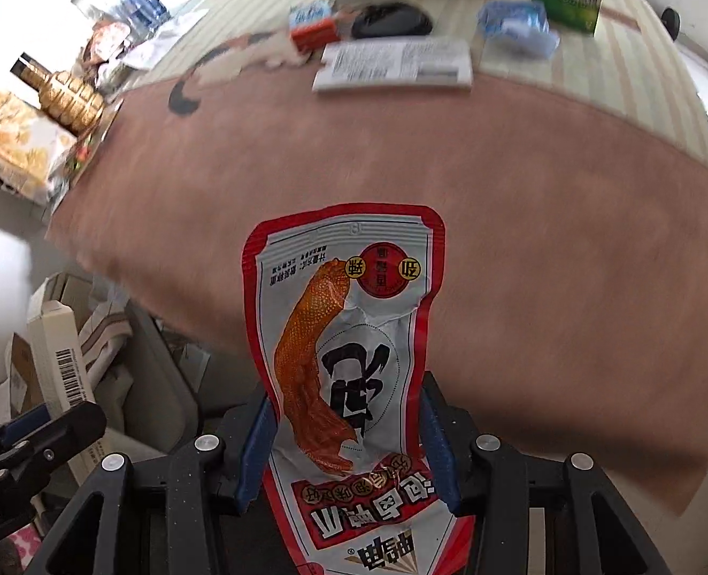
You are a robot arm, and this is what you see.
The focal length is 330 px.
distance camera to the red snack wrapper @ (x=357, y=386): 100 mm.
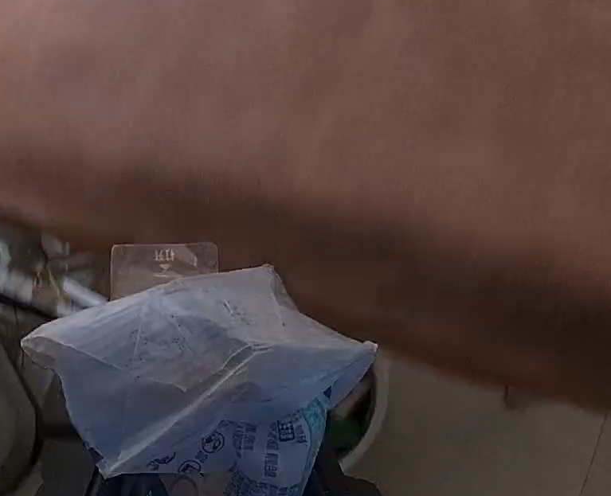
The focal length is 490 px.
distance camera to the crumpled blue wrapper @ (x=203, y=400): 81 mm.
